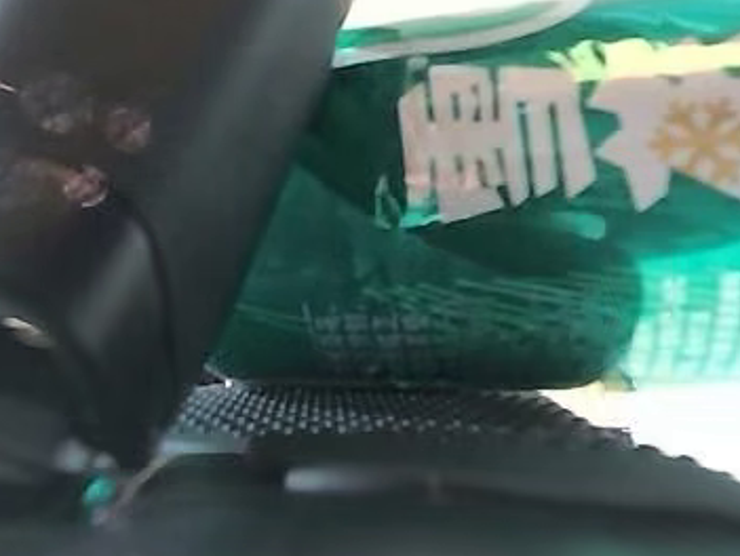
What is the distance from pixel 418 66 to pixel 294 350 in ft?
0.131

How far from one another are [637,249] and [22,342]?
0.066m

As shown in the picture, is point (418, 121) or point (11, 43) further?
point (418, 121)

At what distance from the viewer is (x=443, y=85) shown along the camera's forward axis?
2.95 inches

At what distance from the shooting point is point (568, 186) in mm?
75

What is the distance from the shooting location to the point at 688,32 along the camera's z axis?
0.076 meters

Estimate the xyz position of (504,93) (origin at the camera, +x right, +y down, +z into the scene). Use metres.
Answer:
(0.015, -0.022, 0.074)

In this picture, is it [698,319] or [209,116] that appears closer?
[209,116]

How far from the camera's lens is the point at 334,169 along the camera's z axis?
0.252 feet

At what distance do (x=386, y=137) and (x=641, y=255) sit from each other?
0.105ft

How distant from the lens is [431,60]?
7.6 centimetres

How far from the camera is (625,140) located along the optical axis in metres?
0.074

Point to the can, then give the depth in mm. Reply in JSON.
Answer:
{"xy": [673, 239], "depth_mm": 77}

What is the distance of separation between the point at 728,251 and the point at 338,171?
45 mm

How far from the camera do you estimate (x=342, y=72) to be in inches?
3.00

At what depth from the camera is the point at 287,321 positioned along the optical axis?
0.271 ft

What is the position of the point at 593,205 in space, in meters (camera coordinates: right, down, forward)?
(0.025, -0.009, 0.076)
